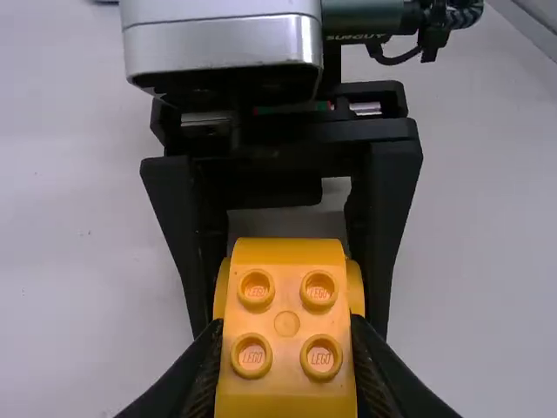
The range from the camera to the yellow curved block at pixel (x=287, y=293) is 9.0 cm.
You point straight at the yellow curved block at pixel (x=287, y=293) after moving 0.0 cm to the left and 1.4 cm up.
